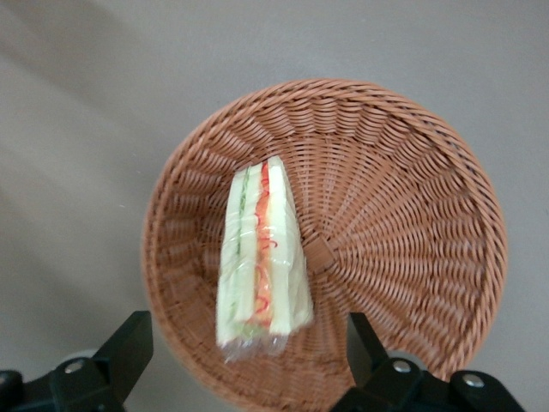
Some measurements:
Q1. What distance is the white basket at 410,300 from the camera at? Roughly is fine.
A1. I can't tell, because I don't see any white basket.

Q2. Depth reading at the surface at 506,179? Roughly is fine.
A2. 31 cm.

